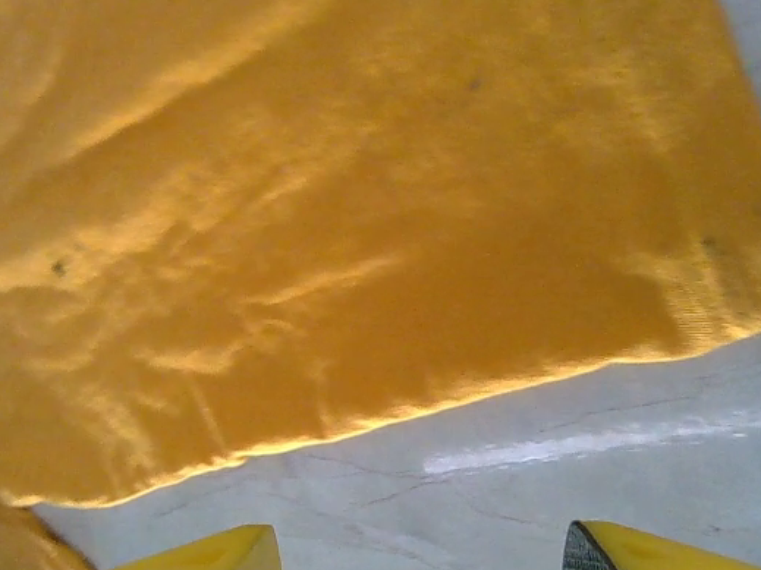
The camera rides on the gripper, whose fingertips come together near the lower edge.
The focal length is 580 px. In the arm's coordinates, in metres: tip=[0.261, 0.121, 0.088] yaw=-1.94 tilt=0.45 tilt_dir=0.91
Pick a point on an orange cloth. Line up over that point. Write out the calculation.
Orange cloth: at (264, 217)
Where the gripper would land: (536, 382)
Gap right in the image: about -0.088 m
Gap up in the image: about 0.041 m
Image right, in the arm's axes = (cos(yaw), sin(yaw)) = (cos(-1.94), sin(-1.94)) = (-0.361, -0.933)
Image up, in the arm's axes = (-sin(yaw), cos(yaw)) = (0.933, -0.361)
Move = gap right * image right + gap up * image up = -0.088 * (-0.361, -0.933) + 0.041 * (0.933, -0.361) = (0.070, 0.067) m
Goal = tip + move = (0.261, 0.121) + (0.070, 0.067) = (0.331, 0.188) m
Distance to move = sqrt(0.070^2 + 0.067^2) = 0.097 m
Lined up before the move (within 0.02 m)? 0.097 >= 0.02, so no
